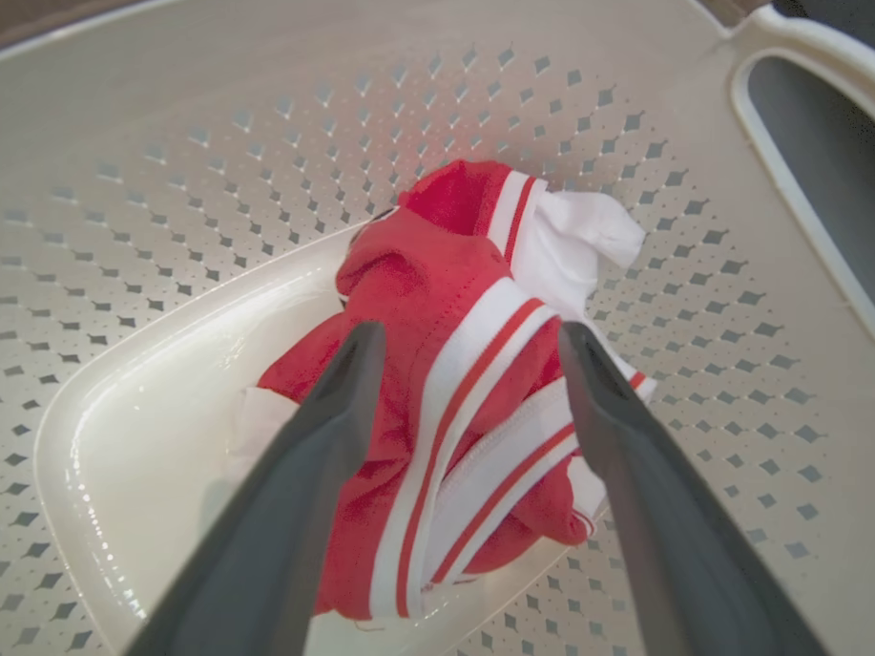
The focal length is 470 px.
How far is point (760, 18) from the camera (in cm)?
11.7
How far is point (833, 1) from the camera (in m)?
0.269
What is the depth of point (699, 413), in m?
0.190
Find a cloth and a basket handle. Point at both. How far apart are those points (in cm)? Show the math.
Cloth: at (475, 484), depth ≈ 13.7 cm
Basket handle: at (857, 71), depth ≈ 10.6 cm
Difference across the image ≈ 14.0 cm
Depth difference = 13.7 - 10.6 = 3.1 cm
Total distance = √(difference across the image² + depth difference²) = √(14.0² + 3.1²) = 14.3 cm
